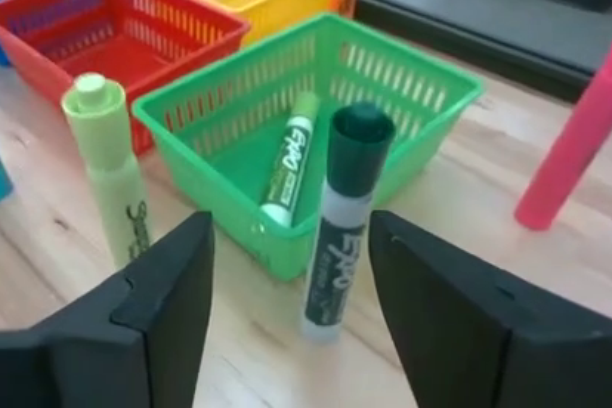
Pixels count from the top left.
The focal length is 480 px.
To put the green slotted plastic basket @ (416,101) at the image centre by sliding the object itself, should it move left or right?
Options: left | right
left
To make 'the upright yellow-green highlighter @ (113,188) is ___ the camera than the green whiteboard marker @ (287,176)' true, which would you put in the blank, farther from or closer to?
Options: farther from | closer to
closer to
For a person standing where the camera is and facing the same way, which hand, left or right, is nearer to the green slotted plastic basket @ (416,101)?
Options: right | left
right
